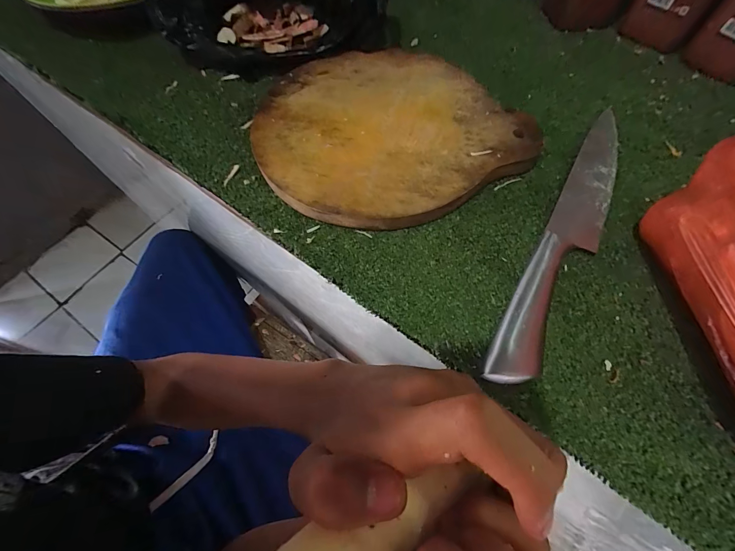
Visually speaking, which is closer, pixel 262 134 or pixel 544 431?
pixel 544 431

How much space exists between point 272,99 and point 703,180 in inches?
14.52

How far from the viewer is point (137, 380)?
306mm

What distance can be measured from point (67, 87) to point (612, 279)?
0.614 m

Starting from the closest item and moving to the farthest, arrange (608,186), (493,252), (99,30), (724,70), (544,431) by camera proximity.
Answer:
(544,431) < (493,252) < (608,186) < (724,70) < (99,30)

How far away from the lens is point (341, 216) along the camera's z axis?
0.268m

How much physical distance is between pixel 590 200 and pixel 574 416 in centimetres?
18.4

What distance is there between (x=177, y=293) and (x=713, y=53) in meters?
0.762

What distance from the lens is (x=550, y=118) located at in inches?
13.30

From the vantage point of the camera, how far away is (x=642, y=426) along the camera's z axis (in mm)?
212

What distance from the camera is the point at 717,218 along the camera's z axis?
0.672 ft

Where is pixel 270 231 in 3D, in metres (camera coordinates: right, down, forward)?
(-0.083, -0.038, 0.282)

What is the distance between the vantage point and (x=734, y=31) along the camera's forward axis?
33.3cm

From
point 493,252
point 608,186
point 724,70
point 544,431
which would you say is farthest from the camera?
point 724,70

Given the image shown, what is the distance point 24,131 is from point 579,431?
2.096 m

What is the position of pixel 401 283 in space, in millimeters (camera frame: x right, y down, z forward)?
(27, 6, 258)

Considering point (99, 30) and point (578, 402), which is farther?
point (99, 30)

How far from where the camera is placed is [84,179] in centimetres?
158.2

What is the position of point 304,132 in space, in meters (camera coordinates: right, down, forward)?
(-0.061, -0.137, 0.316)

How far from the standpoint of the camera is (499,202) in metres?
0.292

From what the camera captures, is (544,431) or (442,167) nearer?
(544,431)

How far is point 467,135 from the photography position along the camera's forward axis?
0.995 feet

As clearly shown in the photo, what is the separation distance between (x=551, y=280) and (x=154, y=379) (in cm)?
34.8
